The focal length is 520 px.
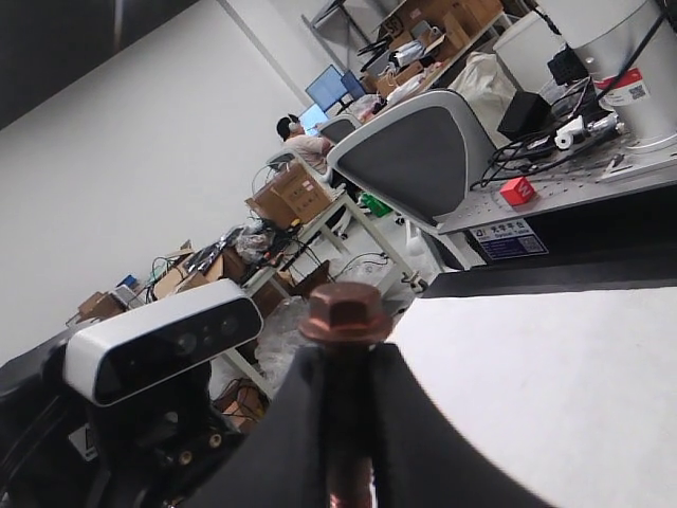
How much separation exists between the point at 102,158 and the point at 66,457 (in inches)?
171.61

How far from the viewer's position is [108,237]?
4.110 m

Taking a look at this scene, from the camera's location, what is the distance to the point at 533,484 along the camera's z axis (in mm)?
440

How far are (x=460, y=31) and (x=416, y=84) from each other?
0.507 m

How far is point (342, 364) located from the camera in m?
0.105

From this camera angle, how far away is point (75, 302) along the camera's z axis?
4001 mm

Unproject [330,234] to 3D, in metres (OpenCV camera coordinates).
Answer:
(-0.064, 0.016, 3.119)

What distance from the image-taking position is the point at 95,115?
416.3 centimetres

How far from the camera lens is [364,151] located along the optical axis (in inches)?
52.35

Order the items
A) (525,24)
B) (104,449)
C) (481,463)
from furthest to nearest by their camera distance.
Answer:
(525,24) → (104,449) → (481,463)

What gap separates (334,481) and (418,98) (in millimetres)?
1121

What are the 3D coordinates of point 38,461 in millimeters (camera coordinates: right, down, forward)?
(-127, 96, 219)

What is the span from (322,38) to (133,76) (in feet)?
5.496

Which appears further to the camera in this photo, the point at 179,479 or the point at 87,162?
the point at 87,162

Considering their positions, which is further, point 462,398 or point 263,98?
point 263,98

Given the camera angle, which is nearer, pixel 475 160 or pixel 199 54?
pixel 475 160

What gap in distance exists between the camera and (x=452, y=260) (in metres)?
1.467

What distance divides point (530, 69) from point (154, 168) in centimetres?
293.2

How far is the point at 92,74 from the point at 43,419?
179.73 inches

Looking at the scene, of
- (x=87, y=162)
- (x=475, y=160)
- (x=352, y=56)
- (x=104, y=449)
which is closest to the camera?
(x=104, y=449)

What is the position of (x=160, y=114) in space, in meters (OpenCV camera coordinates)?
(-1.493, -0.965, 4.323)

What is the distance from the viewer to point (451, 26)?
11.671 feet

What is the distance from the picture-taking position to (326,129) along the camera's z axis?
353.7 cm
